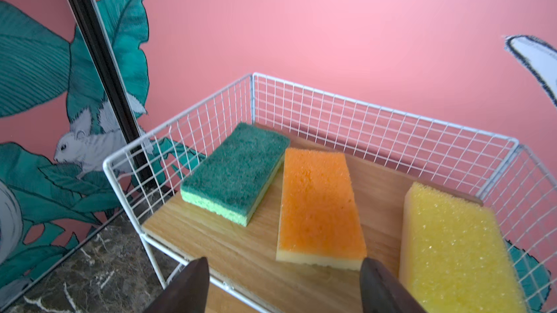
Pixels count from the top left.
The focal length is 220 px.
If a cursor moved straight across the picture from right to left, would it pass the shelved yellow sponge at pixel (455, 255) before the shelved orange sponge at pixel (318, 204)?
yes

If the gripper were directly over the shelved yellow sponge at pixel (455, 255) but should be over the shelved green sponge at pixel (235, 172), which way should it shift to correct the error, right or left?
left

